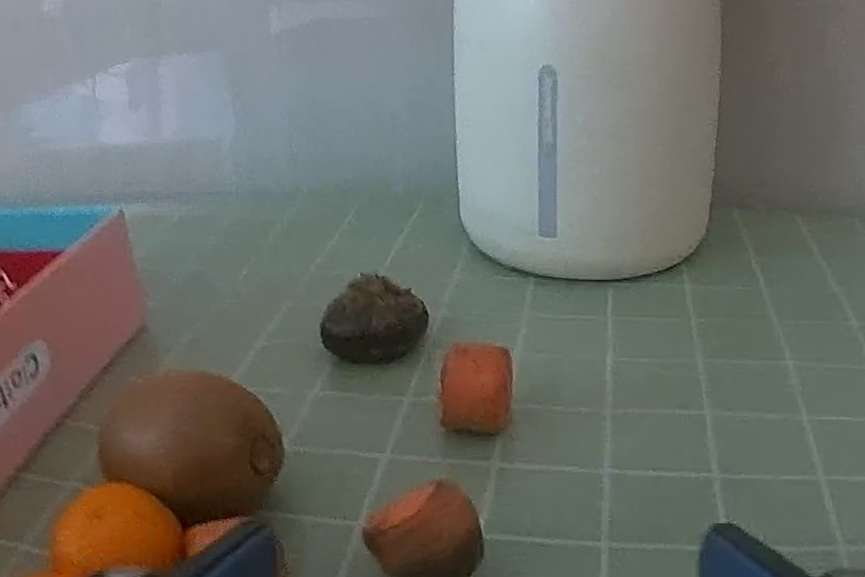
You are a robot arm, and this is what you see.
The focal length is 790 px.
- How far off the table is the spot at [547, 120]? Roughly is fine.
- 3 inches
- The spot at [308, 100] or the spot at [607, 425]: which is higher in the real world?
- the spot at [308, 100]
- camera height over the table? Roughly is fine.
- 7 inches
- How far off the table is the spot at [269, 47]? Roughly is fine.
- 4 inches
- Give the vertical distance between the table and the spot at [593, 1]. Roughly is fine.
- 5 inches
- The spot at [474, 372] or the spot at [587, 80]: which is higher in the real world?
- the spot at [587, 80]
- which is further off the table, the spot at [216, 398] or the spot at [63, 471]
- the spot at [216, 398]
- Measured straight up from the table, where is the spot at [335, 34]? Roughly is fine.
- 4 inches
